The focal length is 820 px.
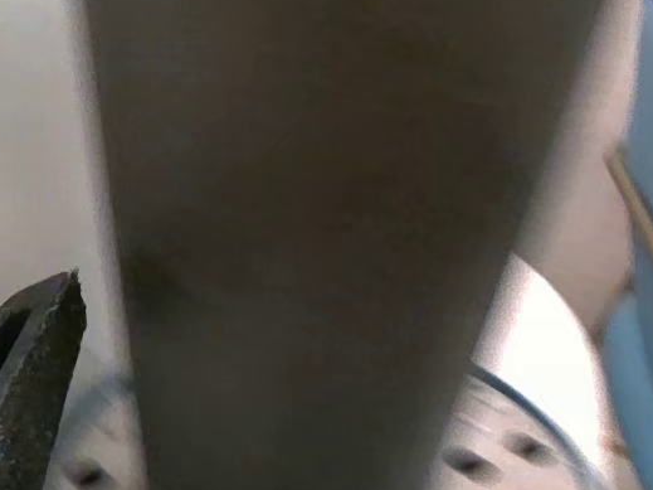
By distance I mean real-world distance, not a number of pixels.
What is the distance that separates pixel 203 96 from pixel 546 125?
0.046 m

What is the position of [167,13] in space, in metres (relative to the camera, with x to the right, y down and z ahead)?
(-0.019, -0.028, 0.102)

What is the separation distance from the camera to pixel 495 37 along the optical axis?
10.1cm

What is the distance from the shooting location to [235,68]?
0.101m

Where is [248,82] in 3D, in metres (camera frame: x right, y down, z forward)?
(-0.010, -0.020, 0.102)

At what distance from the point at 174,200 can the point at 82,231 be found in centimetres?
6.9

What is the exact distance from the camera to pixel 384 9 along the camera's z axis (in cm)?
9.5

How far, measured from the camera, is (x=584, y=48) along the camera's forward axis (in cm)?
11.1

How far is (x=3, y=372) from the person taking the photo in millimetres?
104

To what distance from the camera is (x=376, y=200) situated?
0.109 meters

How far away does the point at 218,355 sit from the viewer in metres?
0.127

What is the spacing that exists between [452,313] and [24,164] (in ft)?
0.275

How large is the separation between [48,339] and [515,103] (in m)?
0.073

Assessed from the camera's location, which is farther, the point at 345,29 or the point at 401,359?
the point at 401,359

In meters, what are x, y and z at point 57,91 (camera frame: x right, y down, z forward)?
(-0.052, -0.029, 0.159)

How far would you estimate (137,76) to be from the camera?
109 millimetres

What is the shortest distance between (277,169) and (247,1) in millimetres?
21

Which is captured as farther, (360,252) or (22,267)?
(22,267)

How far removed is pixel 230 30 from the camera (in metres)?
0.099
